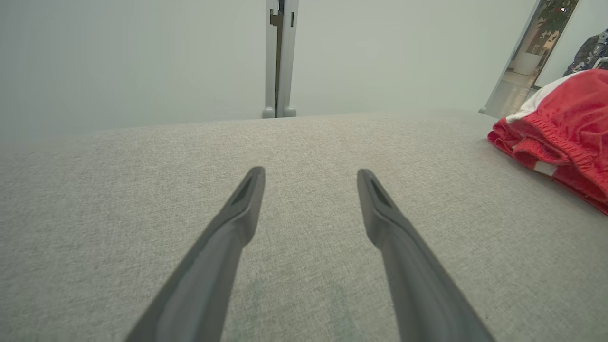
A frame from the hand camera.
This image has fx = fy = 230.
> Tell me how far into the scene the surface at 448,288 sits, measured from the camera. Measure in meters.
That's 0.057 meters.
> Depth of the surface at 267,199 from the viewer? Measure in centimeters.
Approximately 18.9 centimeters.
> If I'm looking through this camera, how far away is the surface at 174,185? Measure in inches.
Estimated at 7.5 inches.
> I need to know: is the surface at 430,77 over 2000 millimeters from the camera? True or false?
False
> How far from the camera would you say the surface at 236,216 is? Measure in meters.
I'd say 0.078 meters.
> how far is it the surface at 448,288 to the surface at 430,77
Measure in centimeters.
Best guess: 102.6 centimeters.
